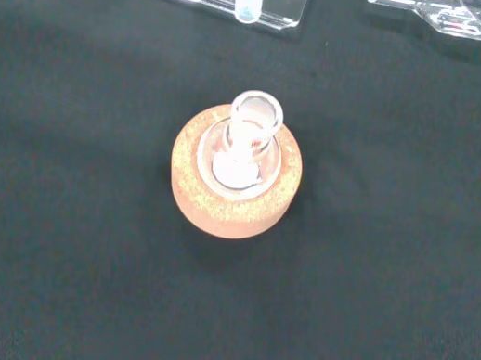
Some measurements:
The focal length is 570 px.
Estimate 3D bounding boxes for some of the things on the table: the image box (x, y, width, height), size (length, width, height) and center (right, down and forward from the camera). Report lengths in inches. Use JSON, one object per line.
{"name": "clear pear-shaped glass flask", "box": [197, 91, 86, 109], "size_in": [1.9, 1.6, 3.5], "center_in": [-0.1, -0.6, 12.8]}

